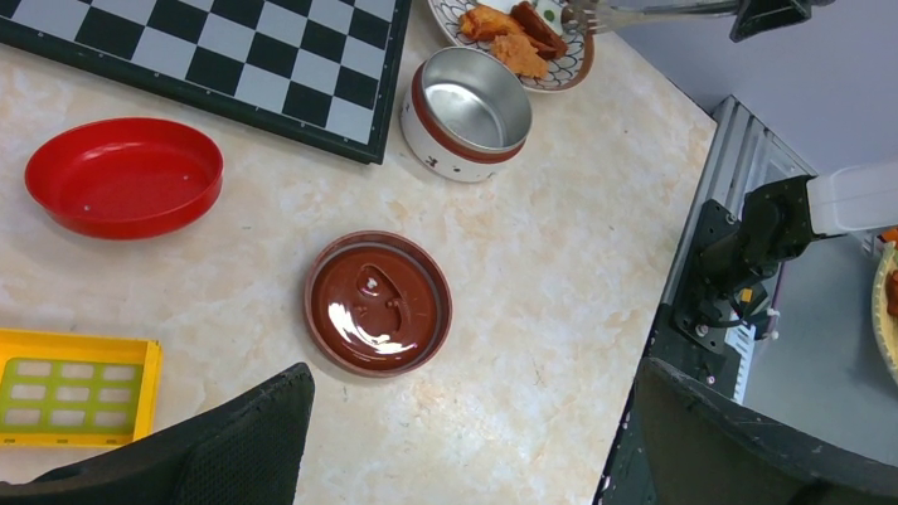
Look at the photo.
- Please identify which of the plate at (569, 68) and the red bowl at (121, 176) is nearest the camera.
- Should be the red bowl.
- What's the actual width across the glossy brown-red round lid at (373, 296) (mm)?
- I'd say 102 mm.
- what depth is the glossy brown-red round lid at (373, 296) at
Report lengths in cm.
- 43.0 cm from the camera.
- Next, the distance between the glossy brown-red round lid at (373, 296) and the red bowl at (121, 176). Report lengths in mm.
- roughly 193 mm
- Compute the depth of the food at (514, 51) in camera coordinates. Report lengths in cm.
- Depth: 55.3 cm.
